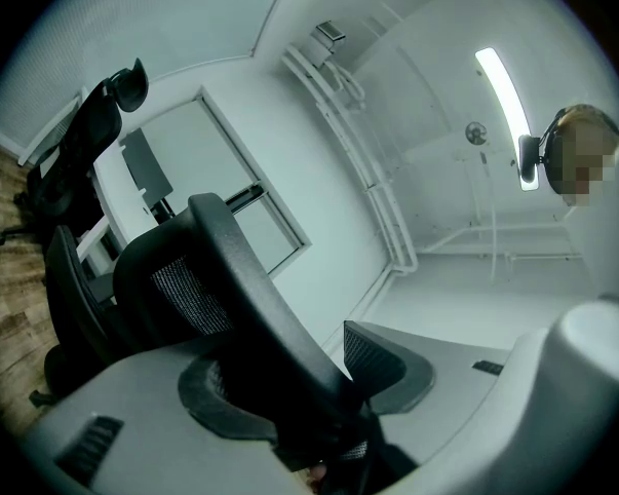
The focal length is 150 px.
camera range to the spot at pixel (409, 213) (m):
2.3
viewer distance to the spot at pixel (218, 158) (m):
1.2
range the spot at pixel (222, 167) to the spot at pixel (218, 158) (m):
0.1
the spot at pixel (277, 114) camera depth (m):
1.4
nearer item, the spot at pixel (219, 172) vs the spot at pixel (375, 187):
spot at pixel (219, 172)
